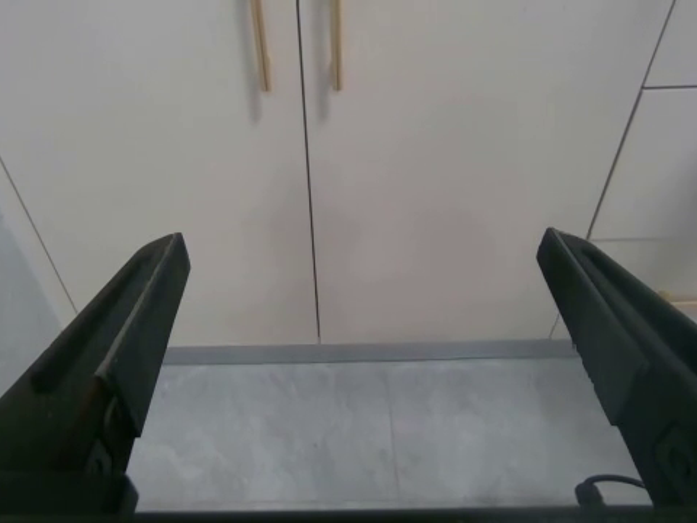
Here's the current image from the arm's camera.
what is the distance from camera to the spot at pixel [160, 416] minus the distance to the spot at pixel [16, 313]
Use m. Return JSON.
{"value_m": 0.200}
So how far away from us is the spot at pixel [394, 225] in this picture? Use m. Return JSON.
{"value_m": 0.691}
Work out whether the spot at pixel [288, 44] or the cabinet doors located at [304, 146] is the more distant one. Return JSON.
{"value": "cabinet doors located at [304, 146]"}
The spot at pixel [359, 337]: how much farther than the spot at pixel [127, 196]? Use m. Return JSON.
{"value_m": 0.216}
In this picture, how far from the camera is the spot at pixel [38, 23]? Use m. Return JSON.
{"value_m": 0.490}
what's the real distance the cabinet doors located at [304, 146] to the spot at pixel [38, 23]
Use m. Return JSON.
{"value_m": 0.321}
